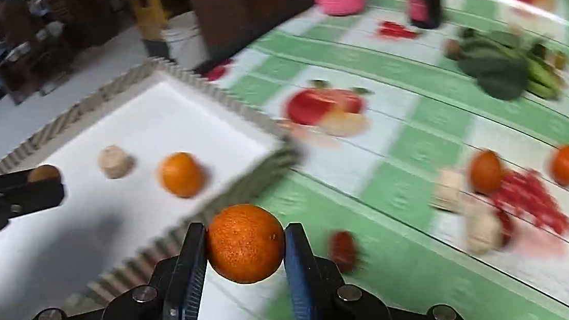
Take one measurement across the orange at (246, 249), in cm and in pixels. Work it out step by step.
Real size ≈ 2.9 cm
Endpoints: (246, 204), (246, 283)
Size in the image = 283 - 204 = 79 px
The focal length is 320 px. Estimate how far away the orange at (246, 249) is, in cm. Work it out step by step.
Distance from the camera = focal length * real size / size in the image = 320 * 2.9 / 79 = 11.7 cm
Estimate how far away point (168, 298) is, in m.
0.076
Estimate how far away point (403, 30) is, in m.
0.367
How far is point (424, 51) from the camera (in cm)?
32.1
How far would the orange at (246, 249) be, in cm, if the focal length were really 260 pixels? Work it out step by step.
Distance from the camera = focal length * real size / size in the image = 260 * 2.9 / 79 = 9.5 cm
